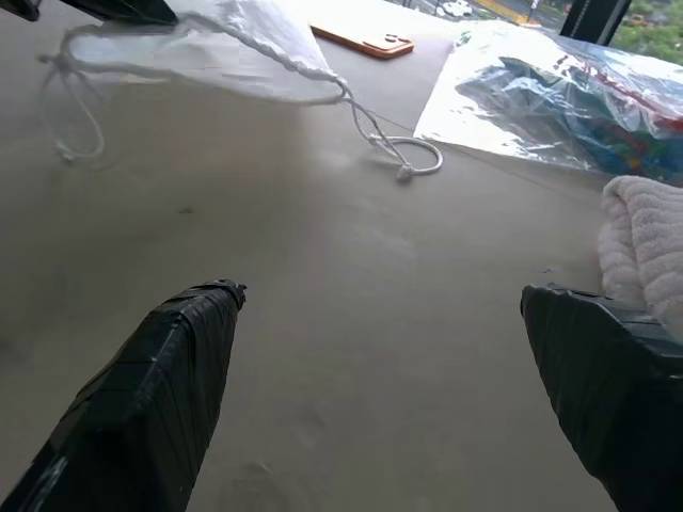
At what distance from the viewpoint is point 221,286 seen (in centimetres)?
9.7

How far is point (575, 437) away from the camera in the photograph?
0.08 metres

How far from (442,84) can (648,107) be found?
0.613 feet

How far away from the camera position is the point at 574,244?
0.27 m

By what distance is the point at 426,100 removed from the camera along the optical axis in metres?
0.41

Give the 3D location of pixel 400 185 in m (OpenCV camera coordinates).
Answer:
(0.051, -0.052, 0.294)

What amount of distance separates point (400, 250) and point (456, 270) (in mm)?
33

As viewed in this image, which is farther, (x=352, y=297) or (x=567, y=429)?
(x=352, y=297)

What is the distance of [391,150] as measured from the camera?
12.94 inches

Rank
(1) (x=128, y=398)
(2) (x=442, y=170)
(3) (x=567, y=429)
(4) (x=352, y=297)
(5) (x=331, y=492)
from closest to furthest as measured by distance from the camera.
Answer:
(1) (x=128, y=398) < (3) (x=567, y=429) < (5) (x=331, y=492) < (4) (x=352, y=297) < (2) (x=442, y=170)

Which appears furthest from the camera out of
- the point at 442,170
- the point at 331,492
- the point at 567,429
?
the point at 442,170

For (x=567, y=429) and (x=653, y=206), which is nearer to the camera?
(x=567, y=429)

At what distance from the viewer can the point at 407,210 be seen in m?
0.27

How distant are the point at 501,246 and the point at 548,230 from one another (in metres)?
0.05

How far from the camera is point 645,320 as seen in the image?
7.0 cm

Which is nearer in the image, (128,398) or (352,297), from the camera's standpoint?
(128,398)

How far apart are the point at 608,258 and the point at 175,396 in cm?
24.6

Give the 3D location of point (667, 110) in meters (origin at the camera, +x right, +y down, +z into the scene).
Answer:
(0.287, -0.126, 0.347)

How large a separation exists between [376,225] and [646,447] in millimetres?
201

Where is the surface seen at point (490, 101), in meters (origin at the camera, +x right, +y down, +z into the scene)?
(0.159, -0.153, 0.406)

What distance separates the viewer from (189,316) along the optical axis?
76mm

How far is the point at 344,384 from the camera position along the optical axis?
17.0 cm

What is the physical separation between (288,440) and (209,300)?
88 millimetres
